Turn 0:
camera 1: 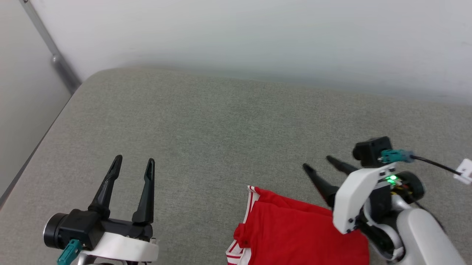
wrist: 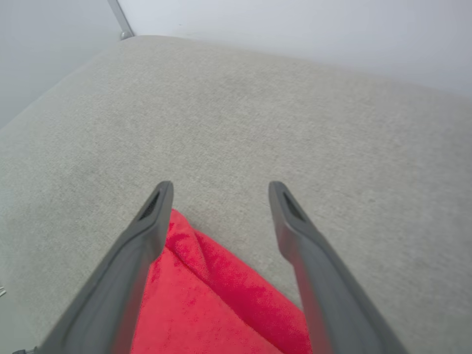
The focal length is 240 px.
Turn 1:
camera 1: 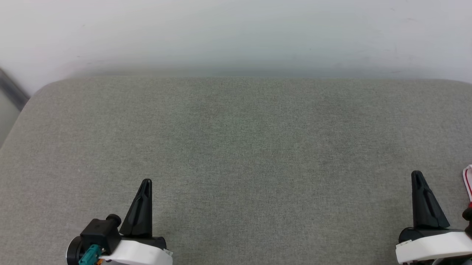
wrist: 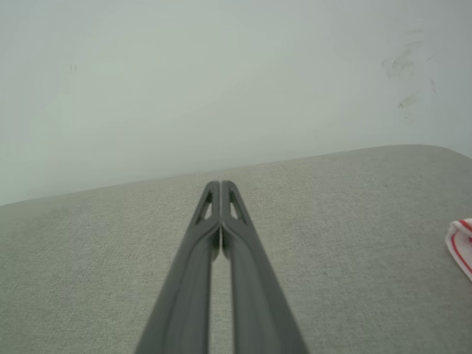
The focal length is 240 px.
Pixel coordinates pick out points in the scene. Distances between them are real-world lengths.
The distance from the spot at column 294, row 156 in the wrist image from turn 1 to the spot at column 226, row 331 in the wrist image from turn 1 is 19 inches.
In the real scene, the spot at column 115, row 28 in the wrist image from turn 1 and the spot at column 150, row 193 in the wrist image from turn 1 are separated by 15 inches, point to point.
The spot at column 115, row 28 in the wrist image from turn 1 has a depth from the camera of 19 inches.
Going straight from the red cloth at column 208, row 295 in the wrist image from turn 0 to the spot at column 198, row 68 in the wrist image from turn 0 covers 14 inches.
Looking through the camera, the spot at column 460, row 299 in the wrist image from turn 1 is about 8 inches away.
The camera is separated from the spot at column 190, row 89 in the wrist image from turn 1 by 22 inches.
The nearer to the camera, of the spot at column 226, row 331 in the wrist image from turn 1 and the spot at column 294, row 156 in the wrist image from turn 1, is the spot at column 226, row 331 in the wrist image from turn 1.
